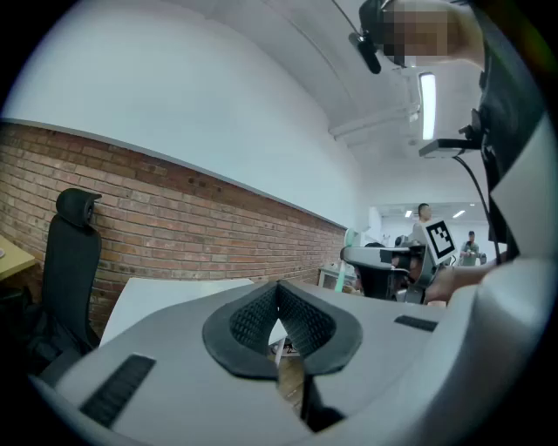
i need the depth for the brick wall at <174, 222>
64.0 cm

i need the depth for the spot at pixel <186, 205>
68.2 cm

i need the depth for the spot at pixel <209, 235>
78.5 cm

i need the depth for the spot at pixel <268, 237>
111.7 cm

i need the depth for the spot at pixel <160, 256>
58.1 cm

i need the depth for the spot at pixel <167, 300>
46.7 cm

